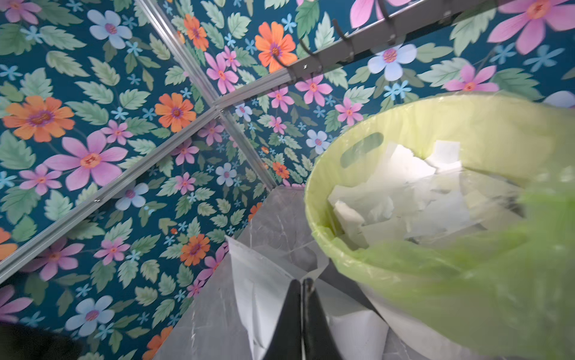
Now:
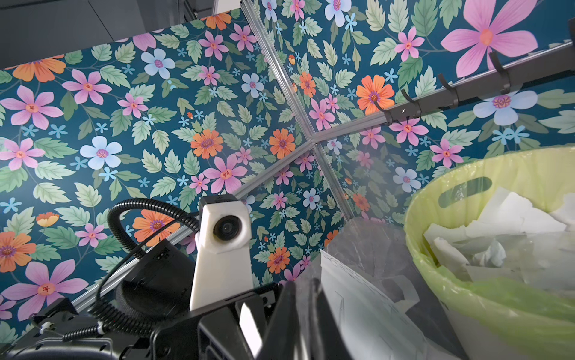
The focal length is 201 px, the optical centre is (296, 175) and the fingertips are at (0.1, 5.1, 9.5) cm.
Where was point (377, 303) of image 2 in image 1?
[284, 284]
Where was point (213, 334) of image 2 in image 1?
out of view
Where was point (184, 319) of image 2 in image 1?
out of view
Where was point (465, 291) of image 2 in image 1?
[355, 263]
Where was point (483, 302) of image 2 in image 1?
[371, 271]
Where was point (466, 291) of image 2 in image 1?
[356, 262]
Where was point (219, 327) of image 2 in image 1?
out of view
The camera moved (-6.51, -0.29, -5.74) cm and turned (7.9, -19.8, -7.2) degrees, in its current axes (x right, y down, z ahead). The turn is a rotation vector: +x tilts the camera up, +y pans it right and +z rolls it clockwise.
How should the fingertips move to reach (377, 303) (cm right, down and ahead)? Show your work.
Same point in image 1: (284, 284)
Lens distortion: small
Without the rotation = (284, 284) rotated by (-7.9, 19.8, 7.2) degrees = (340, 329)
Disparity in x = 340 - 377 = -37 px
Pixels from centre = 340 - 296 = 44 px
Depth = (focal length * move right - pixels from centre * move ahead) / disparity = (201 * (-6.51) - 44 * (-5.74)) / (-37) = (-1308.51 - (-252.56)) / (-37) = -1055.95 / (-37) = 28.5 cm
Right of the camera ~ 11.5 cm
Down from the camera ~ 16.9 cm
From the fingertips = (right, down, depth) - fingertips = (11.5, 16.9, 28.5) - (0.1, 5.1, 9.5) = (11.4, 11.8, 19.0) cm
Between the fingers? no
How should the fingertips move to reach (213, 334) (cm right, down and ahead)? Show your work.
Same point in image 1: out of view, so can't triangulate
Depth by eye ~ 12.8 cm
Right of the camera ~ -5.3 cm
Down from the camera ~ 9.5 cm
From the fingertips = (right, down, depth) - fingertips = (-5.3, 9.5, 12.8) - (0.1, 5.1, 9.5) = (-5.4, 4.4, 3.3) cm
Between the fingers? no
